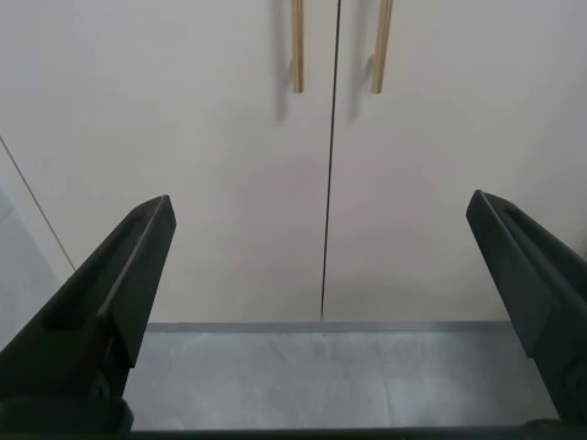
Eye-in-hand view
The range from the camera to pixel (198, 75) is 0.417 metres.
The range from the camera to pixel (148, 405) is 0.750 metres.
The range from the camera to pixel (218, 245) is 0.591 metres.
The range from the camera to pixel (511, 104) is 0.443 metres.
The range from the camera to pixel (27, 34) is 0.386 metres.
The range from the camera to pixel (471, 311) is 0.718 metres.
